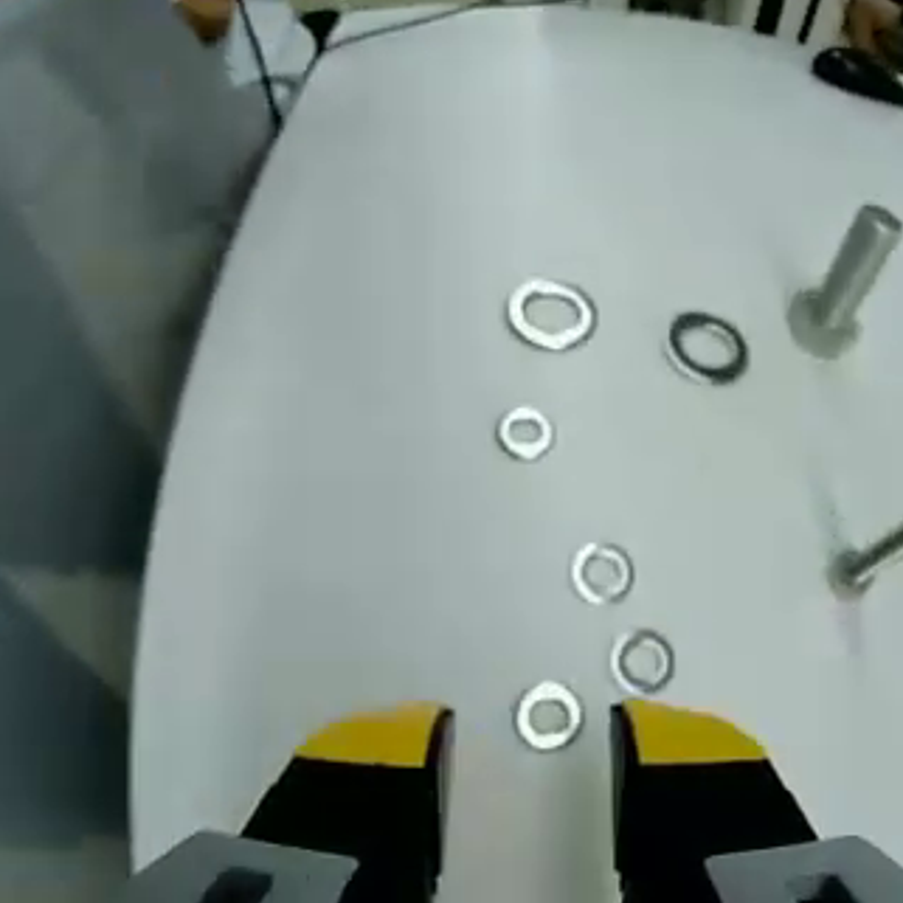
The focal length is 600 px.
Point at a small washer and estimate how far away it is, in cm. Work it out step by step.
Position in the image: (527, 291)
Opposite edges: (511, 302), (591, 328)
Apparent span = √((591 - 511)² + (328 - 302)²) = 84 px
Actual span ≈ 3.3 cm
Depth = focal length · actual span / apparent span = 600 · 3.3 / 84 = 23.6 cm
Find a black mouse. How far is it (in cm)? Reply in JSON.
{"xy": [853, 71], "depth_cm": 38.0}
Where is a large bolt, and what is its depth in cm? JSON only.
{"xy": [820, 316], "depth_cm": 21.8}
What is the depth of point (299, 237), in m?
0.25
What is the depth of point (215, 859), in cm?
5.5
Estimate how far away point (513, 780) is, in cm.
14.3
